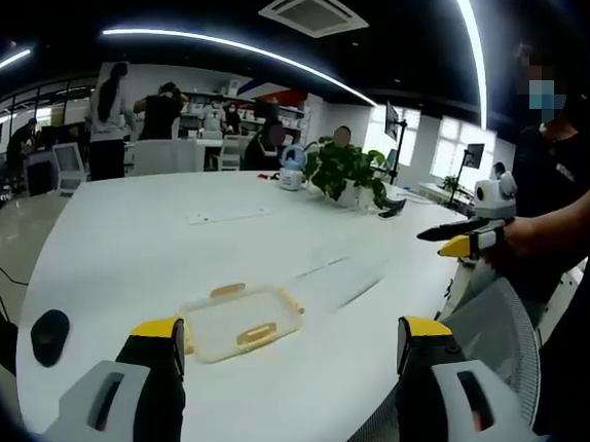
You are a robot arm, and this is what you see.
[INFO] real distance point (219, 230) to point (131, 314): 33.2 centimeters.
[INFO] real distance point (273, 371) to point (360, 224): 63.4 centimeters.
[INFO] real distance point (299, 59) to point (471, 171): 477.9 centimeters.
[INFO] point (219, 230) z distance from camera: 54.5 centimeters.
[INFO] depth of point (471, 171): 380.5 centimeters.
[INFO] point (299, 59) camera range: 391.8 centimeters.
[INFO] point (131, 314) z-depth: 23.9 centimeters.
